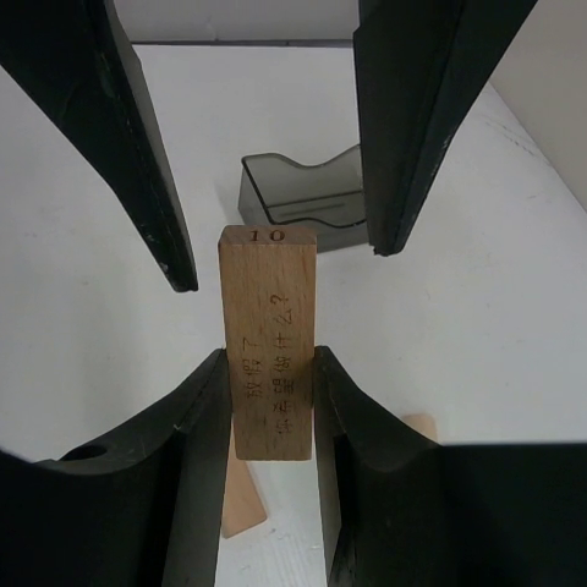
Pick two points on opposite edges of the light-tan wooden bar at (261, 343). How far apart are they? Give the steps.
Real span ≈ 2.5 cm
Opposite edges: (226, 343), (313, 343)
Span in the image = 313 - 226 = 87 px
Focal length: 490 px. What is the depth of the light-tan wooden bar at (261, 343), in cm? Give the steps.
Distance = focal length · real span / span in the image = 490 · 2.5 / 87 = 14.1 cm
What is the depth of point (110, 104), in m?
0.079
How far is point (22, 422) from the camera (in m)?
0.334
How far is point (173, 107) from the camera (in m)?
0.535
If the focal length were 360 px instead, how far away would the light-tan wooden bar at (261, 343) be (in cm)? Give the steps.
Distance = focal length · real span / span in the image = 360 · 2.5 / 87 = 10.3 cm
